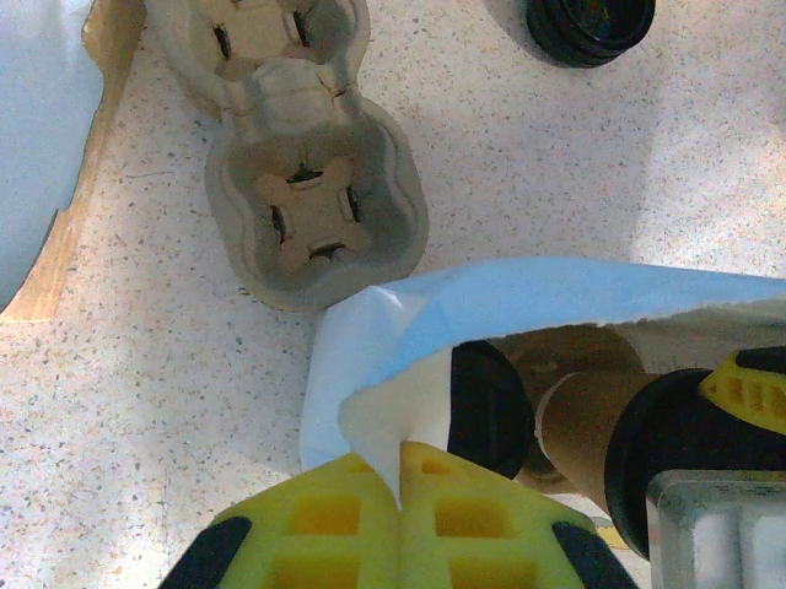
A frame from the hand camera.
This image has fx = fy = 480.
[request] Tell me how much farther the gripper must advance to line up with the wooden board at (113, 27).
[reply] 22 centimetres.
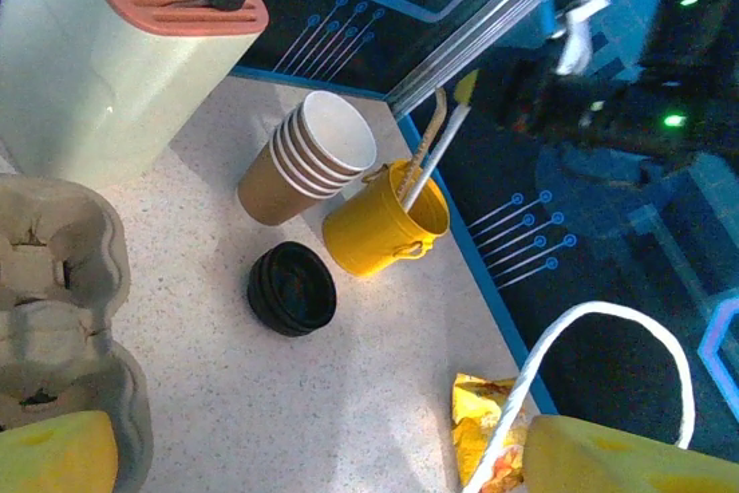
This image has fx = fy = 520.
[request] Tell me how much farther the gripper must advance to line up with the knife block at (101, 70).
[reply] 27 centimetres.
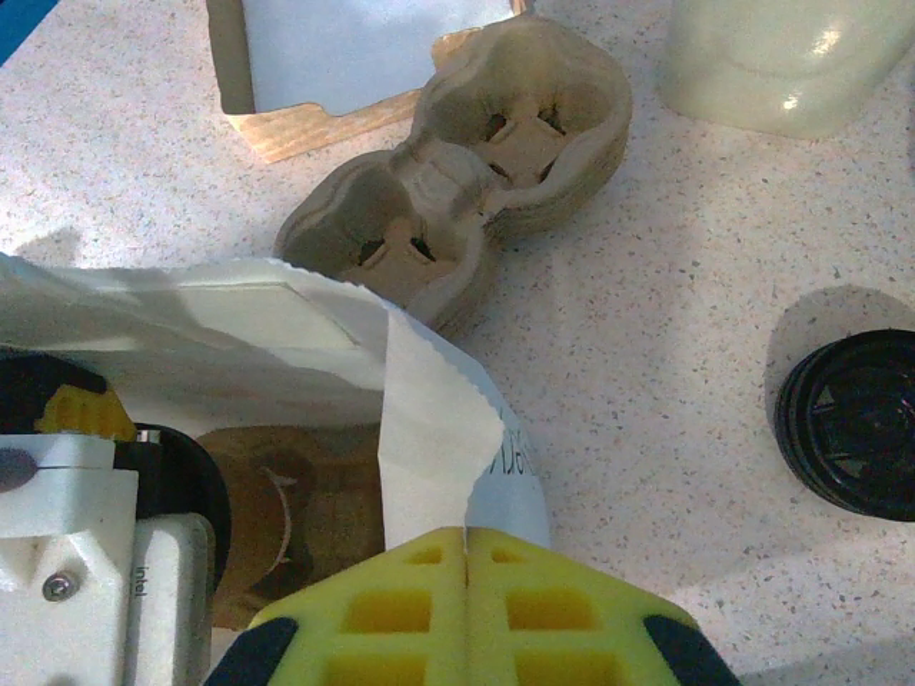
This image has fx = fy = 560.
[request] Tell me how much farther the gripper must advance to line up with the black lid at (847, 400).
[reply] 17 centimetres.
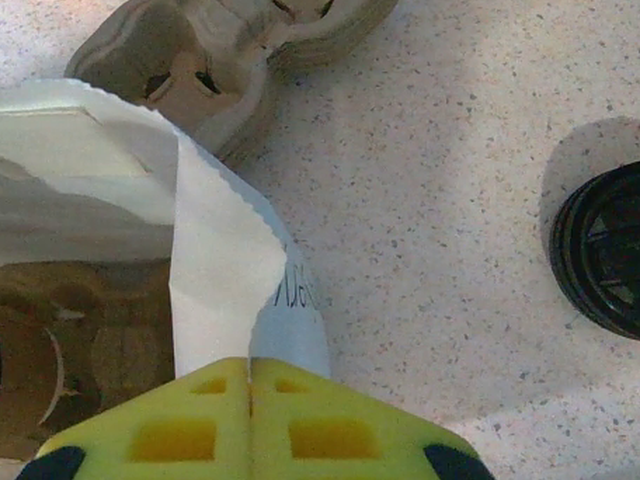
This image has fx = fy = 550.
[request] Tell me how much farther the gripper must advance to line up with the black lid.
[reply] 17 centimetres.
